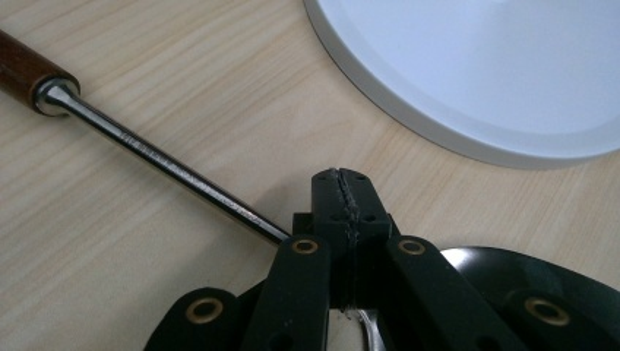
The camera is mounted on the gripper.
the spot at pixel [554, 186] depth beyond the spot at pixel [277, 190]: 21 millimetres
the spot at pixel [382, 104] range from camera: 137 millimetres
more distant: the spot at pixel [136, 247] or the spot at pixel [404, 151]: the spot at pixel [404, 151]
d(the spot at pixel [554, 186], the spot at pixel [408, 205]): 72 millimetres
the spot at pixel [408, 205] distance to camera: 126 millimetres
